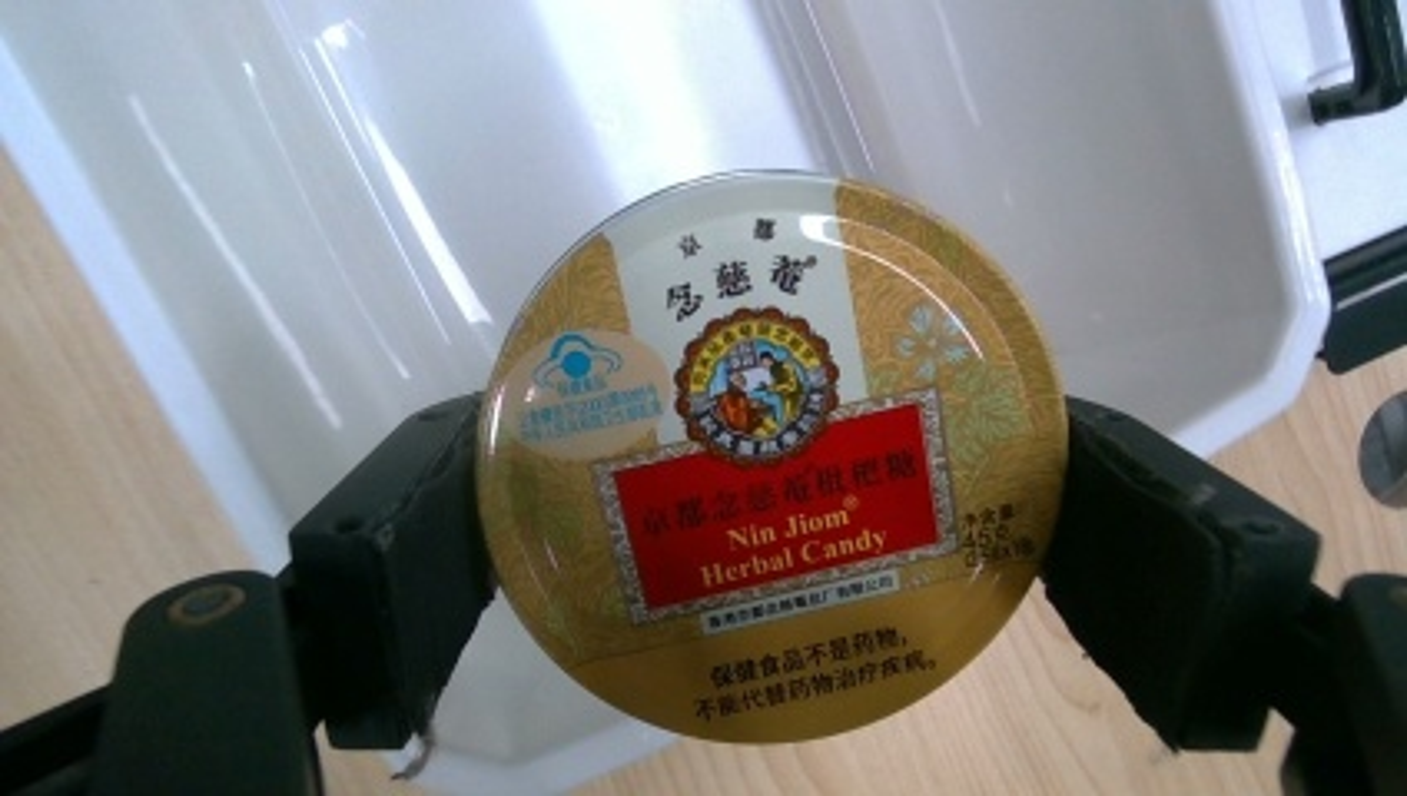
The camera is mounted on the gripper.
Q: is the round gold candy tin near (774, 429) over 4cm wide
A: Yes
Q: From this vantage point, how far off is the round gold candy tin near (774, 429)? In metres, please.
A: 0.08m
